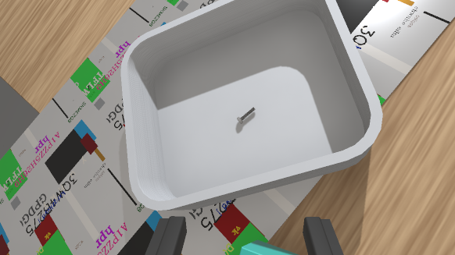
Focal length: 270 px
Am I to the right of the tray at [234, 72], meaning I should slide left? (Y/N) Y.
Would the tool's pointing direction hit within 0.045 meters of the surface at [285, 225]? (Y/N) N.
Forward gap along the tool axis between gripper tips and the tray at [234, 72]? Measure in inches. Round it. Approximately 7 inches.
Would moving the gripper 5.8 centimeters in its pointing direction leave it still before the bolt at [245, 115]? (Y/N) Y.
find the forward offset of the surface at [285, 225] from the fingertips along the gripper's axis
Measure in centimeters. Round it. Approximately 7 centimeters.
